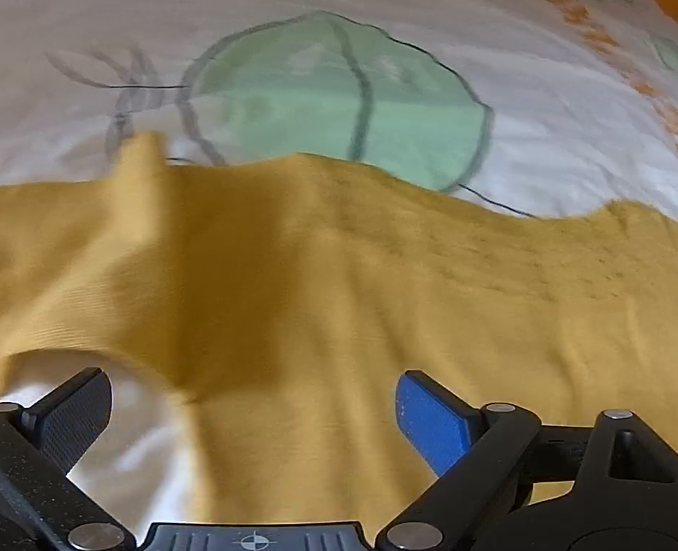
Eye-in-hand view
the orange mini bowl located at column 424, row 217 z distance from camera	Orange mini bowl not found.
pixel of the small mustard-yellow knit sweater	column 333, row 293
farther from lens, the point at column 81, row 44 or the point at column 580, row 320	The point at column 81, row 44.
